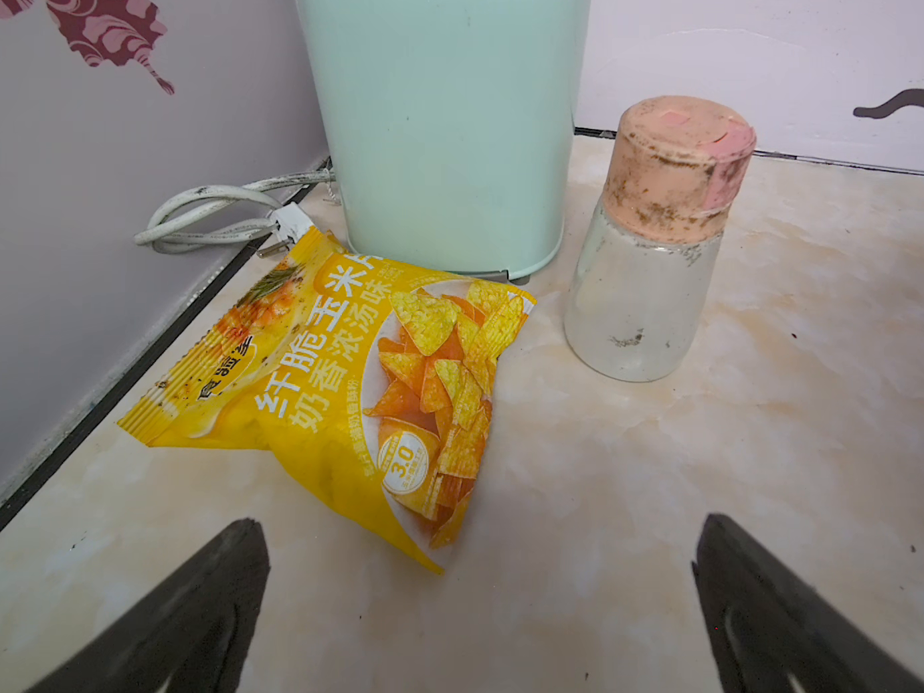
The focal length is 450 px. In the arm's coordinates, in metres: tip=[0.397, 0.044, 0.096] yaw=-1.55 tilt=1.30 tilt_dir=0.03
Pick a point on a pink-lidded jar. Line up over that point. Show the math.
Pink-lidded jar: at (684, 145)
Going straight down, the gripper lands at: (476, 644)
Error right in the image ≈ 0.072 m
Error up in the image ≈ 0.110 m
Image right, in the arm's axes = (cos(yaw), sin(yaw)) = (cos(-1.55), sin(-1.55)) = (0.021, -1.000)
Image up, in the arm's axes = (-sin(yaw), cos(yaw)) = (1.000, 0.021)
Move = error right × image right + error up × image up = 0.072 × (0.021, -1.000) + 0.110 × (1.000, 0.021) = (0.112, -0.070) m
Target = tip + move = (0.397, 0.044) + (0.112, -0.070) = (0.509, -0.026) m
Distance to move = √(0.112² + (-0.070)²) = 0.132 m
Already lined up (within 0.02 m)? 0.132 ≥ 0.02, so no
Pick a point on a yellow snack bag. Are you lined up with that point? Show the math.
Yellow snack bag: at (340, 373)
Going straight down, the gripper lands at: (476, 644)
Error right in the image ≈ -0.051 m
Error up in the image ≈ 0.073 m
Image right, in the arm's axes = (cos(yaw), sin(yaw)) = (cos(-1.55), sin(-1.55)) = (0.021, -1.000)
Image up, in the arm's axes = (-sin(yaw), cos(yaw)) = (1.000, 0.021)
Move = error right × image right + error up × image up = -0.051 × (0.021, -1.000) + 0.073 × (1.000, 0.021) = (0.072, 0.053) m
Target = tip + move = (0.397, 0.044) + (0.072, 0.053) = (0.469, 0.097) m
Distance to move = √(0.072² + 0.053²) = 0.089 m
Lined up (within 0.02 m)? 0.089 ≥ 0.02, so no
